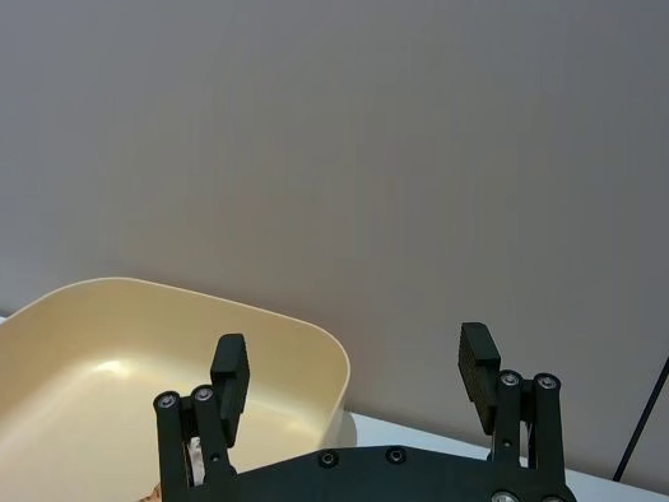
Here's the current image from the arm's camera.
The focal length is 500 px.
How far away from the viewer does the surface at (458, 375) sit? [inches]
14.2 in
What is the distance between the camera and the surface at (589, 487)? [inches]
13.9 in
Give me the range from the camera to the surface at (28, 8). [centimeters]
31.2 cm
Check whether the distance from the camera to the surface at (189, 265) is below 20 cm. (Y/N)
N
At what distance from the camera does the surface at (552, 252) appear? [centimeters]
29.7 cm
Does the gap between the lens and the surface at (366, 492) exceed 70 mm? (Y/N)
Y
